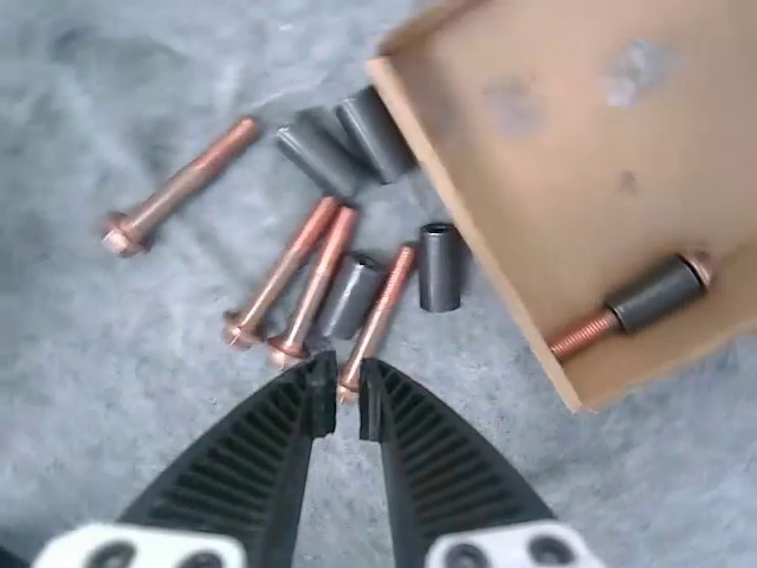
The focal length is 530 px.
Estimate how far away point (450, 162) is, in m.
0.226
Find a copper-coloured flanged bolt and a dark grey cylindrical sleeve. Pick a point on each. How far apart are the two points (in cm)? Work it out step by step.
Copper-coloured flanged bolt: at (379, 308), depth ≈ 23.7 cm
Dark grey cylindrical sleeve: at (438, 266), depth ≈ 22.7 cm
Difference across the image ≈ 3.1 cm
Depth difference = 23.7 − 22.7 = 1.0 cm
Total distance = √(difference across the image² + depth difference²) = √(3.1² + 1.0²) = 3.3 cm
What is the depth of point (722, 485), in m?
0.288
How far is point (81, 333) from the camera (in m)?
0.241
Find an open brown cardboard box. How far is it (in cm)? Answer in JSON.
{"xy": [556, 166], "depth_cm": 22.8}
